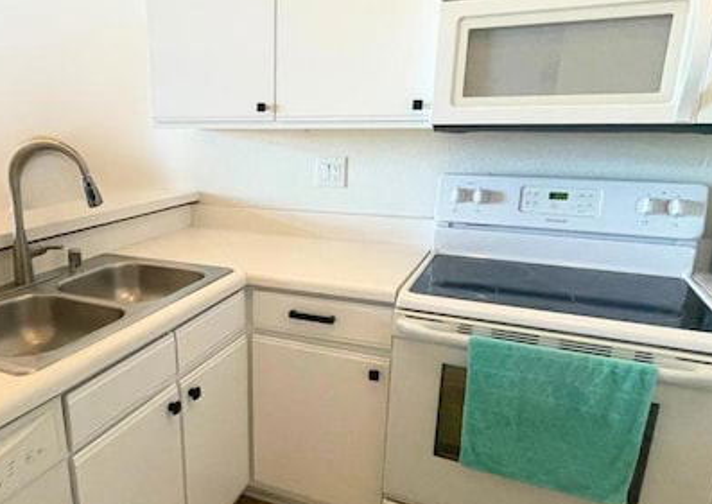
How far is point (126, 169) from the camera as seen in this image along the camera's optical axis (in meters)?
2.12

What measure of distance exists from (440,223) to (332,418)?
743mm

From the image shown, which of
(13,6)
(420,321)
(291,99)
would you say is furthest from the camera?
(13,6)

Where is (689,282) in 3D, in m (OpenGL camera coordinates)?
(0.96, -0.08, -1.43)

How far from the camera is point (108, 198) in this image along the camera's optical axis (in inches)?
72.9

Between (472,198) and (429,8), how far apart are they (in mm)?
633

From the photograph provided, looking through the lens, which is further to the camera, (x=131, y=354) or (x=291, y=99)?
(x=291, y=99)

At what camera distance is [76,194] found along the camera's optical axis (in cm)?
222

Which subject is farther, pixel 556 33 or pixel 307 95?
pixel 307 95

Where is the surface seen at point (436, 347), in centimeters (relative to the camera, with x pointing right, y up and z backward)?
(21, -24, -127)

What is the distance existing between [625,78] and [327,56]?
32.3 inches

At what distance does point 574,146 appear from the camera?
1.56 m

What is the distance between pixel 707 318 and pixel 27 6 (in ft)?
9.63

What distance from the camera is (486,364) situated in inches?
46.9

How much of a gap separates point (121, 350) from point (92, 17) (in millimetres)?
1792

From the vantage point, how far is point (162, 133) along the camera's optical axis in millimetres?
2023

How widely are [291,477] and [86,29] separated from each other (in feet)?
6.98

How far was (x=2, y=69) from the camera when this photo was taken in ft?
6.90

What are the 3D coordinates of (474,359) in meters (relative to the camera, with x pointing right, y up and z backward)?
(0.29, -0.26, -1.20)

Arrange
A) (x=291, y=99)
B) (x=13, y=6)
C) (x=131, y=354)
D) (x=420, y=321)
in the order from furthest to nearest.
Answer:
1. (x=13, y=6)
2. (x=291, y=99)
3. (x=420, y=321)
4. (x=131, y=354)

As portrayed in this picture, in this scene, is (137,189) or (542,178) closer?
(542,178)

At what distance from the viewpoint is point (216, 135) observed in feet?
6.36

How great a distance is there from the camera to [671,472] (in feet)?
3.92
